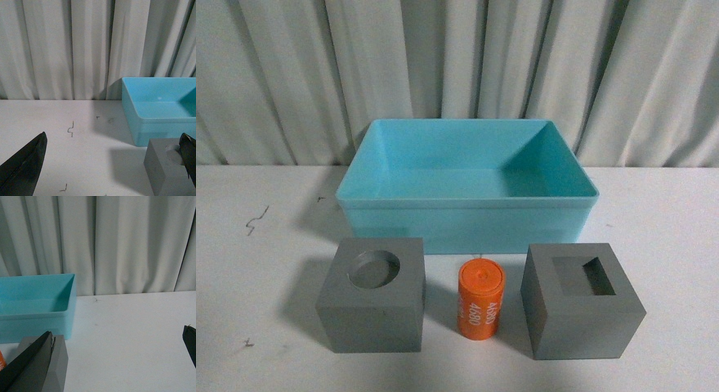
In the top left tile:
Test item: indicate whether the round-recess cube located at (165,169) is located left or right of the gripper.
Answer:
right
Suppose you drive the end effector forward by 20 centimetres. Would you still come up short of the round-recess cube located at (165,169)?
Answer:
no
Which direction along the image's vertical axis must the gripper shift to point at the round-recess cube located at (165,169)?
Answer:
down
